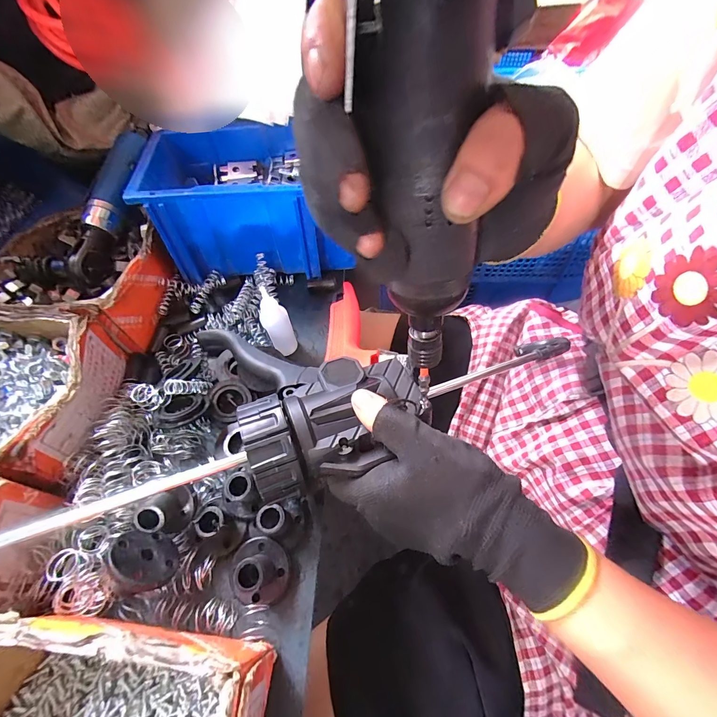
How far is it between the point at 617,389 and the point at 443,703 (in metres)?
0.283

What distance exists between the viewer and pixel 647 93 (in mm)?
206

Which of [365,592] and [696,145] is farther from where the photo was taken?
[365,592]

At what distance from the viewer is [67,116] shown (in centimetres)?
43.1

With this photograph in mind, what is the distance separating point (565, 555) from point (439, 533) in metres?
0.062

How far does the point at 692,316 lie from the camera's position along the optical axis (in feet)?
0.517

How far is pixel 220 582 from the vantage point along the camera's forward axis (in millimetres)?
246

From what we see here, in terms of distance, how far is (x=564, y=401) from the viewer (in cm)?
31.0

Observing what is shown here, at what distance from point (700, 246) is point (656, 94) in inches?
4.86

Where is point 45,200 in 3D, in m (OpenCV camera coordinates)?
(-0.412, -0.207, 0.464)

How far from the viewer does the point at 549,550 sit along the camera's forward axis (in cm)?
17.1

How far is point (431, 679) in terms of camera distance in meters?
0.279

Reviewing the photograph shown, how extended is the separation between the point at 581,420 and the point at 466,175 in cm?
26.4

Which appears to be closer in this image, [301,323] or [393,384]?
[393,384]

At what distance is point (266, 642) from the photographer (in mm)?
226

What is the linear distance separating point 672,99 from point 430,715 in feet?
1.512

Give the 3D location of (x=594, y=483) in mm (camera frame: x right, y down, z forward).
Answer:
(193, 103, 279)

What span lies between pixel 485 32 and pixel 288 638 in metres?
0.321

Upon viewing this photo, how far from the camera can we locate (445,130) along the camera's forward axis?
0.374ft

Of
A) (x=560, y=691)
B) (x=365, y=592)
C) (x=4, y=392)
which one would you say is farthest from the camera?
(x=365, y=592)

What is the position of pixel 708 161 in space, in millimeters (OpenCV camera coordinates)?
(175, -98, 173)

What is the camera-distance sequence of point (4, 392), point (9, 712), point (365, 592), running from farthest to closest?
point (365, 592) > point (4, 392) > point (9, 712)

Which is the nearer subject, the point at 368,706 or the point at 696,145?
the point at 696,145
